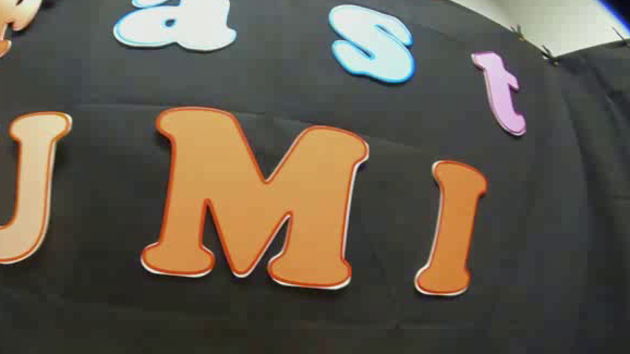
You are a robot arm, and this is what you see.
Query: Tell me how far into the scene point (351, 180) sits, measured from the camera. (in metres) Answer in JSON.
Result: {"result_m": 0.595}
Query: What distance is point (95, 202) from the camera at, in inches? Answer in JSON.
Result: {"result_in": 18.6}
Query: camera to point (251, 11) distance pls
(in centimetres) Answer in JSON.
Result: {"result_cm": 58.2}
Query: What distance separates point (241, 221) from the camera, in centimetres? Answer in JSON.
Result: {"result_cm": 53.1}
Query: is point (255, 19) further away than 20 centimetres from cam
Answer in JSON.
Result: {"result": true}
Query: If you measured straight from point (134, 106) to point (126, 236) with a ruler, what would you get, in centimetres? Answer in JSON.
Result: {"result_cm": 24.4}
